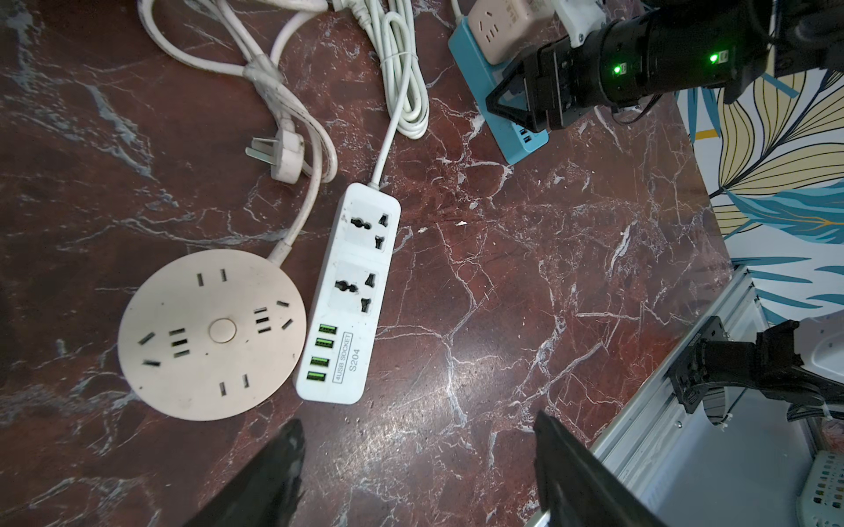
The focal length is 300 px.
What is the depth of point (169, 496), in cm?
18.8
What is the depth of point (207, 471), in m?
0.199
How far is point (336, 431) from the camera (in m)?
0.237
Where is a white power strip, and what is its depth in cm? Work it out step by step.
Pixel: (358, 255)
Edge pixels: (317, 288), (381, 301)
Size in the image = sqrt((381 - 317)^2 + (301 - 288)^2) = 65 px
Real size ≈ 5.0 cm
Distance from the camera = focal length * real size / size in the image = 300 * 5.0 / 65 = 23.1 cm
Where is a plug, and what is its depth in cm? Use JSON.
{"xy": [502, 20], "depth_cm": 29.4}
